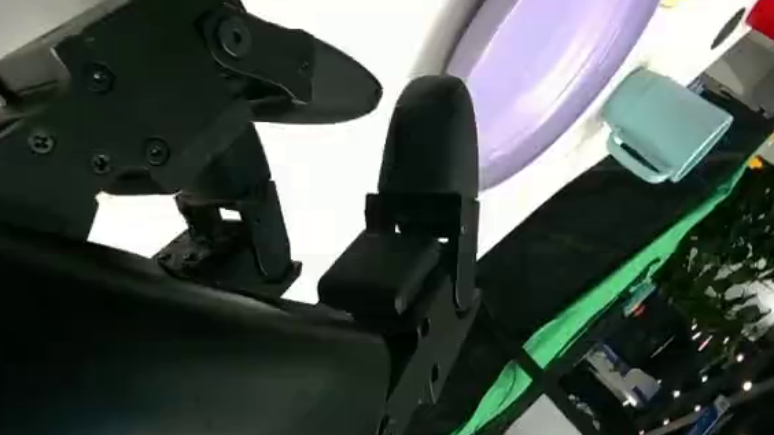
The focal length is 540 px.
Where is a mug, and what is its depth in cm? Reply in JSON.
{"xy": [669, 126], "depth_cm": 48.5}
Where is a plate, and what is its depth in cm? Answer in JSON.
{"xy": [566, 33], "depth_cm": 34.6}
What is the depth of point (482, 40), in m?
0.240
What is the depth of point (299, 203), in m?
0.278
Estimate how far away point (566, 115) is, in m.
0.401
